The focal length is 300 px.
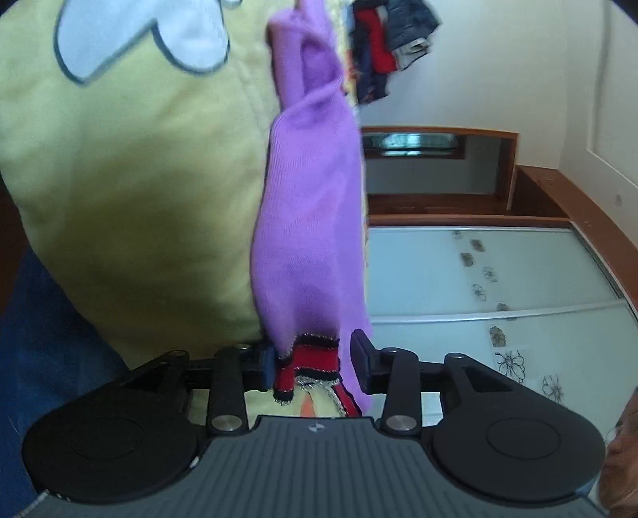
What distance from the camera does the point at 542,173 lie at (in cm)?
218.0

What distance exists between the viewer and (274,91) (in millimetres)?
128

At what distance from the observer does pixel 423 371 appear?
8.8 cm

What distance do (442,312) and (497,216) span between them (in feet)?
3.05

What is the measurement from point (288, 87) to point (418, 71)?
256.7 cm

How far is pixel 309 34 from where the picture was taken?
0.13 m

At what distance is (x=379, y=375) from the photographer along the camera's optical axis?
0.09 meters

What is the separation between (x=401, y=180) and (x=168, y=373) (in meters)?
3.44

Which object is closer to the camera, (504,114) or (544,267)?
(544,267)

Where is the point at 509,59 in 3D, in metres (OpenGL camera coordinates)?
(1.704, 1.813, -1.708)

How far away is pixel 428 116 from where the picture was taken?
224.8 cm

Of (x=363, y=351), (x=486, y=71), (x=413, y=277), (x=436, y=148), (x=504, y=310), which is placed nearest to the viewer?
(x=363, y=351)

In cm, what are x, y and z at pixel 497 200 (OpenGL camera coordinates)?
(197.4, 71.4, -274.1)

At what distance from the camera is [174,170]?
0.07 meters

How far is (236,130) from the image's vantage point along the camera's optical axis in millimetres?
87

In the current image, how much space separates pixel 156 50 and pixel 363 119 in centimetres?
267.7

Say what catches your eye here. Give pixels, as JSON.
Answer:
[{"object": "purple sweater", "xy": [311, 223]}]

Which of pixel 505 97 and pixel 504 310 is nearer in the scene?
pixel 504 310
